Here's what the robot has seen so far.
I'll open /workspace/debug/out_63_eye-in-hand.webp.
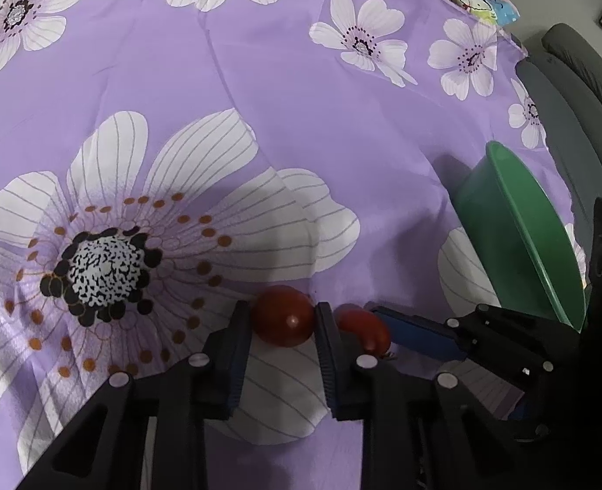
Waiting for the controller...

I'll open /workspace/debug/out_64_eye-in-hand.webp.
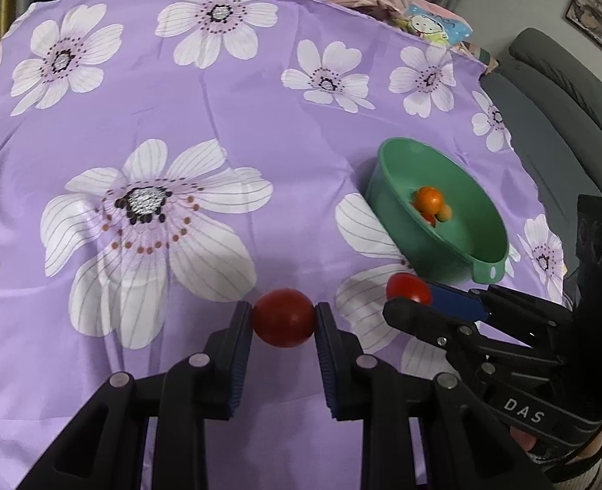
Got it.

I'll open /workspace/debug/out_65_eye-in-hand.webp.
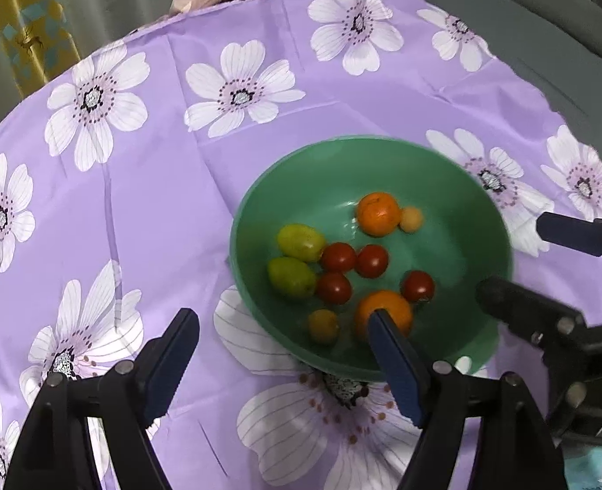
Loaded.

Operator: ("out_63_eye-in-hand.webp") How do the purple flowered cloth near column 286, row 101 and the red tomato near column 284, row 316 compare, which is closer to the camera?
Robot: red tomato
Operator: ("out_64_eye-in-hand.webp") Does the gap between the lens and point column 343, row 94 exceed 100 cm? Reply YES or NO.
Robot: NO
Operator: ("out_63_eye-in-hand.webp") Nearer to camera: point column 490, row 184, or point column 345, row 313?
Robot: point column 345, row 313
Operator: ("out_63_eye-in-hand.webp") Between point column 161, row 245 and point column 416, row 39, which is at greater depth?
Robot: point column 416, row 39
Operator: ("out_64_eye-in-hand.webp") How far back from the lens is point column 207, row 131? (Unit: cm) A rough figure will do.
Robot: 32
